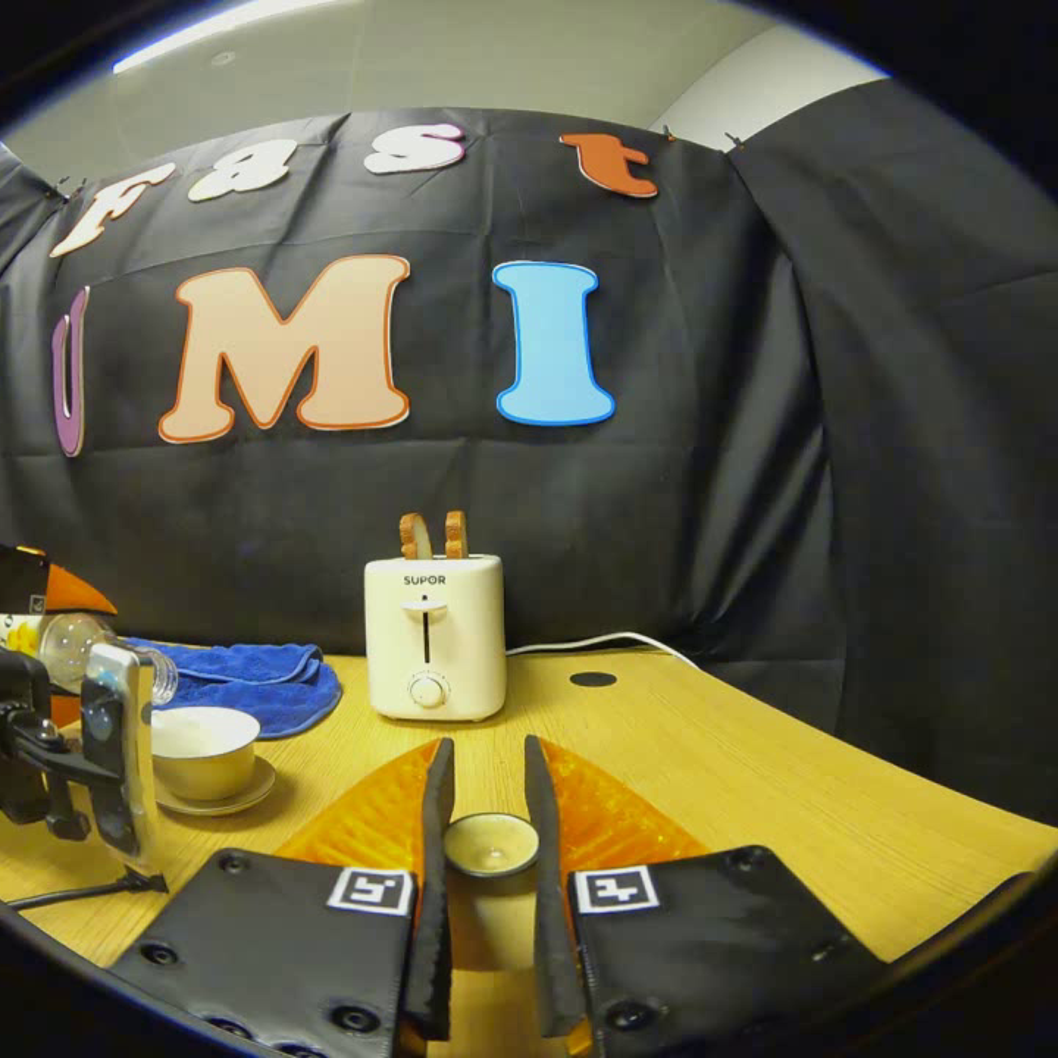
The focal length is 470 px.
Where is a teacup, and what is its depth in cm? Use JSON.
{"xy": [203, 732], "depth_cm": 24.6}
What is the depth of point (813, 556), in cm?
60.2
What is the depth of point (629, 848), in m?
0.07
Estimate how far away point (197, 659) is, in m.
0.47
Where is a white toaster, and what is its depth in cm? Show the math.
Pixel: (431, 597)
Edge pixels: (366, 640), (504, 636)
Size in pixels = sqrt((504 - 366)^2 + (640 - 636)^2) = 138 px
Actual size ≈ 13.3 cm
Distance from the camera = focal length * actual size / size in pixels = 470 * 13.3 / 138 = 45.3 cm
